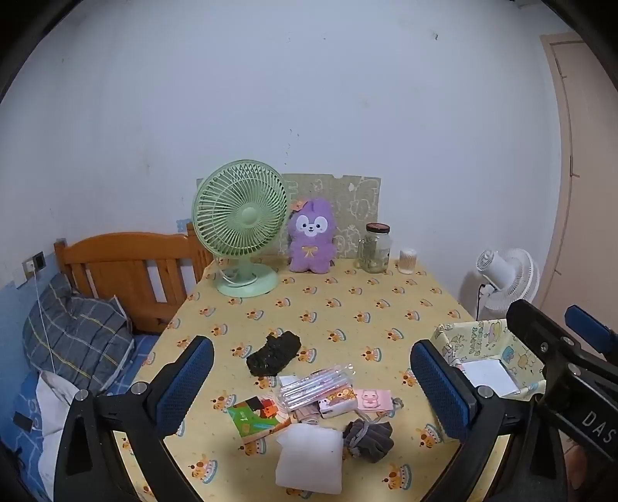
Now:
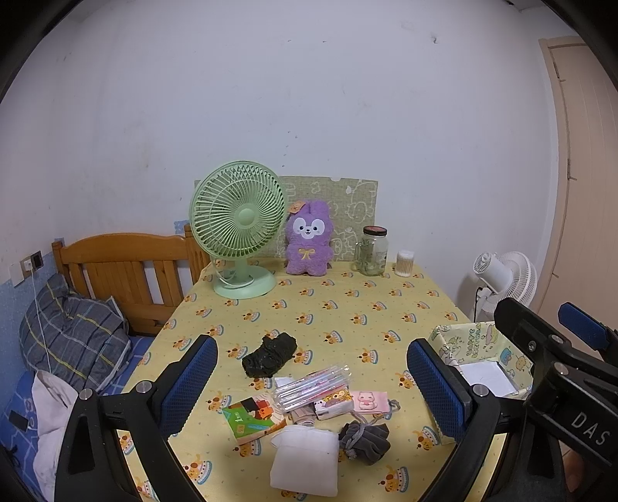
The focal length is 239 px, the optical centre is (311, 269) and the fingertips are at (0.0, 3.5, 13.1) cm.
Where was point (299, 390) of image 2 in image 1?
[303, 389]
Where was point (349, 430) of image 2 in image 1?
[353, 428]
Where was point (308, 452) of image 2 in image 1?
[312, 451]
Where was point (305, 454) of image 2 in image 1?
[310, 453]
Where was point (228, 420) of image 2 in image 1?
[233, 419]
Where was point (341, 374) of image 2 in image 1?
[345, 373]
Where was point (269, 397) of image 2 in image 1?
[274, 396]
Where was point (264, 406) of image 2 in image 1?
[268, 404]
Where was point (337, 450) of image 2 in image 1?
[341, 448]
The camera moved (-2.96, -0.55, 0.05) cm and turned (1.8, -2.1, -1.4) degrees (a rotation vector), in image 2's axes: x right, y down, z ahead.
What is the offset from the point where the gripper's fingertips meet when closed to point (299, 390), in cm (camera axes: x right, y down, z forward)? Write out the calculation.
In image 1: (303, 389)
Lens distortion: too large to triangulate
Estimated depth: about 27.5 cm
Right of the camera: about -1.5 cm
Down from the camera: about 15.2 cm
Offset = (right, down, depth) - fingertips = (-1.5, 15.2, 27.5) - (0.0, 3.5, 13.1) = (-1.5, 11.7, 14.4) cm
If I closed now, would that point be between the fingertips? no
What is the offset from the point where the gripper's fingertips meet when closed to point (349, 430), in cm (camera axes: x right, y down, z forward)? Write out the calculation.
In image 1: (353, 428)
Lens distortion: too large to triangulate
Estimated depth: about 22.6 cm
Right of the camera: about 4.4 cm
Down from the camera: about 18.4 cm
Offset = (right, down, depth) - fingertips = (4.4, 18.4, 22.6) - (0.0, 3.5, 13.1) = (4.4, 14.9, 9.5) cm
If I closed now, would that point be between the fingertips? no
